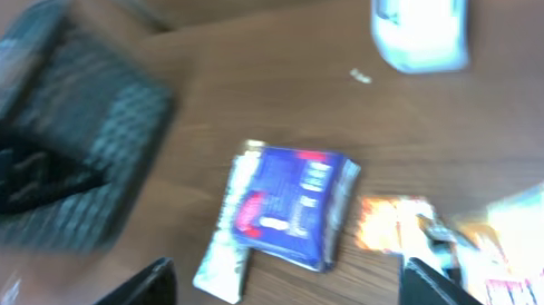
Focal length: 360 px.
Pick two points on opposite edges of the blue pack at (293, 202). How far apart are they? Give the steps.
Real size ≈ 12.4 cm
Edge pixels: (246, 189), (342, 216)
Apparent size = √((342 − 246)² + (216 − 189)²) = 100 px
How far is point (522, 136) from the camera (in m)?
0.350
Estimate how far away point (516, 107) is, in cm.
36.3
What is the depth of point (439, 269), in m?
0.286
